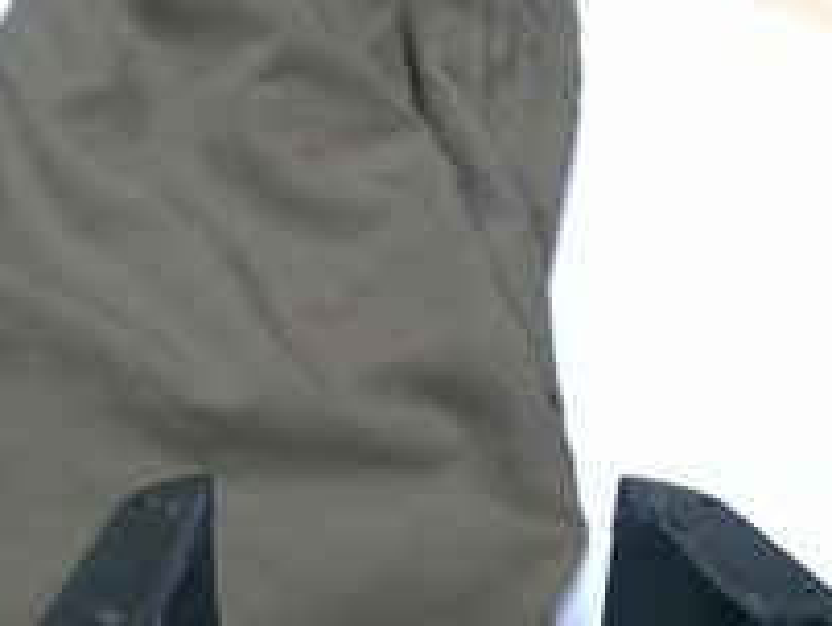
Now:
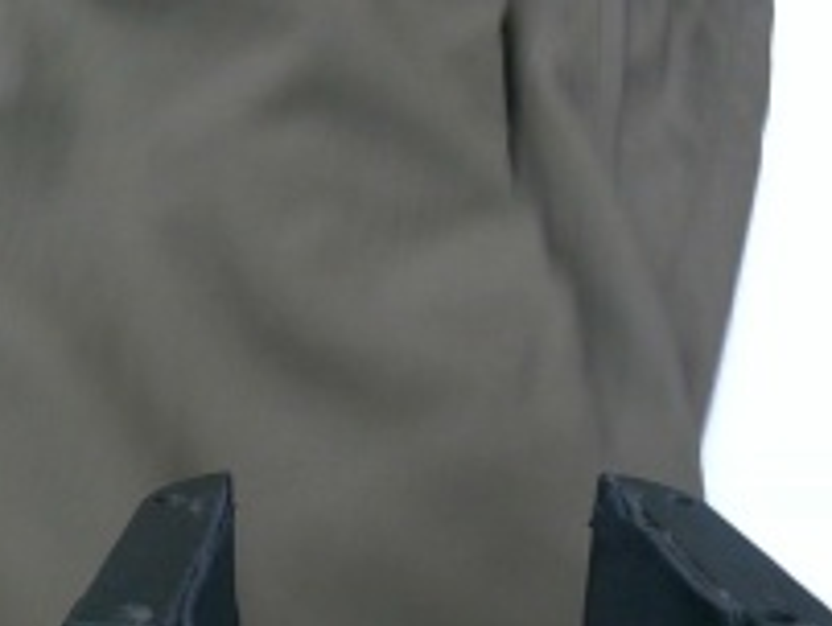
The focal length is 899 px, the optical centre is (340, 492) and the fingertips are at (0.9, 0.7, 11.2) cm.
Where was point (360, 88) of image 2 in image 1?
[315, 63]
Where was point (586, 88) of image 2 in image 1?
[464, 82]
